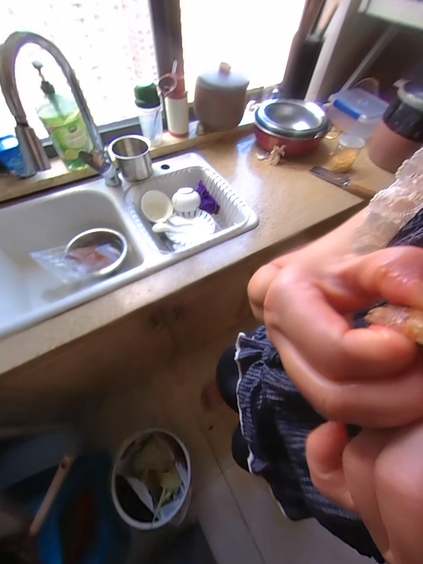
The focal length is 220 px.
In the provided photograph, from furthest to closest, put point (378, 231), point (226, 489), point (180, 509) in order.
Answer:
1. point (226, 489)
2. point (180, 509)
3. point (378, 231)

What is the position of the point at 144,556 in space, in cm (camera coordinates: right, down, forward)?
(-26.3, 108.1, 87.8)

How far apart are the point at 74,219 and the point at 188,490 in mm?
1097

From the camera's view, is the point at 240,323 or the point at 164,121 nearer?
the point at 164,121

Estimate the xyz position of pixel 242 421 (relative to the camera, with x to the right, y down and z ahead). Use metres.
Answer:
(0.059, 0.271, 0.432)

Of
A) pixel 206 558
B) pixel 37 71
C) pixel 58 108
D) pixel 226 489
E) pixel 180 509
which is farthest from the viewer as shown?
pixel 226 489

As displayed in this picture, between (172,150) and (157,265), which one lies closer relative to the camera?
(157,265)

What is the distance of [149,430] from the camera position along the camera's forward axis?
0.88 metres

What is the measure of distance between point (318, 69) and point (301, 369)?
1.76 metres

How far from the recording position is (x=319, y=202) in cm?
79.3

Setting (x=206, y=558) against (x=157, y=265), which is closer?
(x=157, y=265)

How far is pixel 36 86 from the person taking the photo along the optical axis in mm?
597

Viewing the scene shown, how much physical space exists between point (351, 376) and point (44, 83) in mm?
923

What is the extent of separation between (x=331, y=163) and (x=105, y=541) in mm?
1752

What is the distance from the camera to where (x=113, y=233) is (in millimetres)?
849

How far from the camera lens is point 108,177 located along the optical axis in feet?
2.39

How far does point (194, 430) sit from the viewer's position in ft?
4.32

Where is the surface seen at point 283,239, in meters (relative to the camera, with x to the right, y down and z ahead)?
(0.232, -0.137, 0.720)

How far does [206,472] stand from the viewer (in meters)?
1.17

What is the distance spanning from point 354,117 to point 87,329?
4.490 ft

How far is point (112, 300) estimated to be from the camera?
23.37 inches

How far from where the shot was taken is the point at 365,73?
107.9 centimetres

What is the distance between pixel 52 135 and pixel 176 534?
1.60 m
